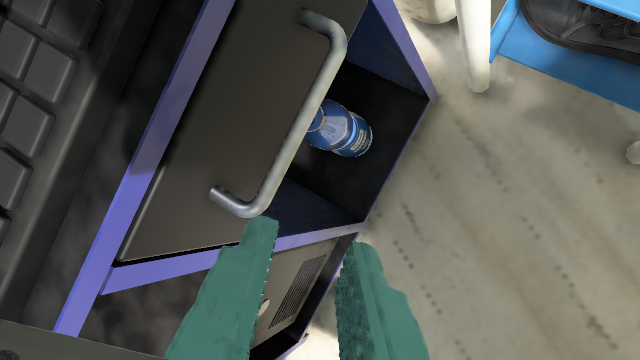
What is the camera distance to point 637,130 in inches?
26.26

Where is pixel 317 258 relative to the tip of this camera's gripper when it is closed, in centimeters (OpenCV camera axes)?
(0.1, 8.6, 51.1)

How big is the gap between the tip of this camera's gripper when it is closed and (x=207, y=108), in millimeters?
107

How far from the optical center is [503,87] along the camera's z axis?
730 mm

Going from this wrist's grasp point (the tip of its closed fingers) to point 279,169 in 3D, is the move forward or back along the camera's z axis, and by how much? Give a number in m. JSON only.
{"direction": "forward", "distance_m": 0.091}

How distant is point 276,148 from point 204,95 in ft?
0.350

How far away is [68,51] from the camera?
8.33 inches

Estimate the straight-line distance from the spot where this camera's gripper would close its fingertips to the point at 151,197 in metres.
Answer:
0.104

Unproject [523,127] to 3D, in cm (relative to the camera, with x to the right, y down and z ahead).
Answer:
(31.3, -8.1, 71.8)

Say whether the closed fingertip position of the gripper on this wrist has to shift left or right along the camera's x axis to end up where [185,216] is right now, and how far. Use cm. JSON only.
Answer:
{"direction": "left", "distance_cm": 7.5}

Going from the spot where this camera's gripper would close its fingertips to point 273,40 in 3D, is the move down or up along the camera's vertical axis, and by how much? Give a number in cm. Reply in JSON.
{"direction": "up", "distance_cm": 11.0}

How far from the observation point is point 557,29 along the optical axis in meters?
0.527

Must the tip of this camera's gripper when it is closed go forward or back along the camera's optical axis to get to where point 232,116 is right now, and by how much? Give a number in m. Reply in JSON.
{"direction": "forward", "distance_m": 0.086}

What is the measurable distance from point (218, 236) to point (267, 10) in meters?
0.160

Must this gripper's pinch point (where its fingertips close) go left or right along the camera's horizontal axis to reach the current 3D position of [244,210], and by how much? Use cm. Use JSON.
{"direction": "left", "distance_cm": 4.0}

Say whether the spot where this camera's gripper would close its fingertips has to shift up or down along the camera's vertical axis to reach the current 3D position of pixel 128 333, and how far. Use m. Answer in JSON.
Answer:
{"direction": "down", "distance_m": 0.114}

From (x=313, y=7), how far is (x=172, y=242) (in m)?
0.167

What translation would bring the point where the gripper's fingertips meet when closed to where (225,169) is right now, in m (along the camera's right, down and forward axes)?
(-0.054, -0.037, 0.109)

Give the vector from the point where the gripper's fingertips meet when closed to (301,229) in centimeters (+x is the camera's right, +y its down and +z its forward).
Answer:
(-1.5, 2.4, 33.2)

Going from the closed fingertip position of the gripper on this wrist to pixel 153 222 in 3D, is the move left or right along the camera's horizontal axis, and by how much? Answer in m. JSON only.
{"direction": "left", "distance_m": 0.086}
